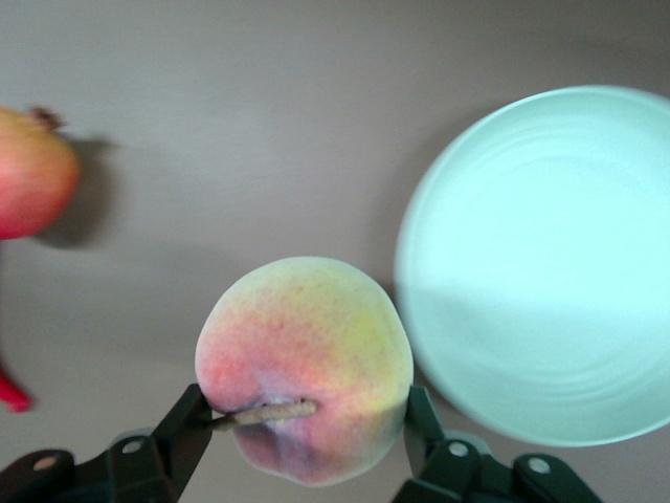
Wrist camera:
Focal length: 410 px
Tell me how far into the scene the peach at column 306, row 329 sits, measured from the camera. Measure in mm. Estimated at 130 mm.
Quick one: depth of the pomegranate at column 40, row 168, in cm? 23.4 cm or so.
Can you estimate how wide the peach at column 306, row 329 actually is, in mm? Probably around 62 mm.
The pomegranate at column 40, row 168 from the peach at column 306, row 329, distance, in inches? Close to 8.2 in.
